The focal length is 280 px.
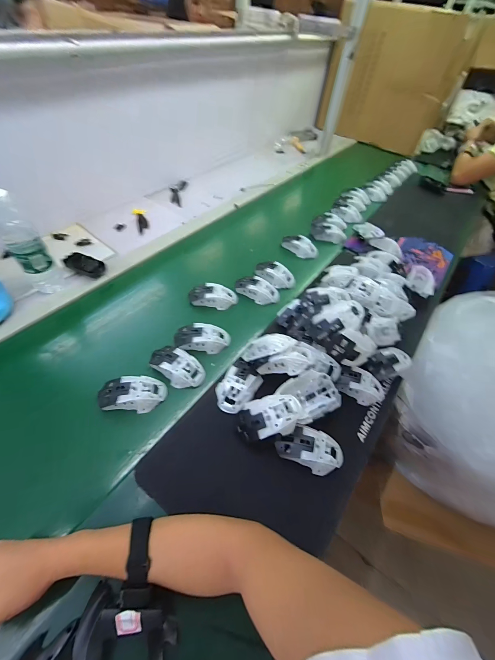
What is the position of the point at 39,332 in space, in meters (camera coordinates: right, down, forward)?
(-0.502, 0.005, 0.680)

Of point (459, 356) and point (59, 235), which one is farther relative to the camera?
point (59, 235)

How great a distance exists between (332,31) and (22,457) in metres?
1.80

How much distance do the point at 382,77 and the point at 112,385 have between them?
5.929 ft

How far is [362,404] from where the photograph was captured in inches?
22.08

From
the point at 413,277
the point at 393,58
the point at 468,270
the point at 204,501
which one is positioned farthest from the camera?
the point at 468,270

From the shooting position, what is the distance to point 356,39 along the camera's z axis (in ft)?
3.44

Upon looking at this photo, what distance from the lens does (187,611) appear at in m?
0.35

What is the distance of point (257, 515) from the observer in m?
0.45

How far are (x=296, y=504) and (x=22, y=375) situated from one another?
68.2 centimetres

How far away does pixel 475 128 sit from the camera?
128.7cm

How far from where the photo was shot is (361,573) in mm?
1040

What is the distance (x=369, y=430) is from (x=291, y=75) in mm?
1558

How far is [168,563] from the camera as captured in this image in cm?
33.7

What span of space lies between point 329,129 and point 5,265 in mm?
1376

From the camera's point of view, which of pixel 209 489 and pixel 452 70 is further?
pixel 452 70

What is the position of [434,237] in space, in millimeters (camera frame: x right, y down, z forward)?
(762, -377, 1144)

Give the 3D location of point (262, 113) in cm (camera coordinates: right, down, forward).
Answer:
(6.9, -101.5, 131.8)

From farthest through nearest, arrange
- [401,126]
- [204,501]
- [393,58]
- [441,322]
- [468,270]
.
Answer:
[468,270] > [401,126] > [393,58] > [441,322] > [204,501]

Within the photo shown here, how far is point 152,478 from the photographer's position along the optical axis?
44.6 cm

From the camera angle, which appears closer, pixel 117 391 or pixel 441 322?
pixel 117 391

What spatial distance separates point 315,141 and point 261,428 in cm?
158.6

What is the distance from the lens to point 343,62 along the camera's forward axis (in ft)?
3.64
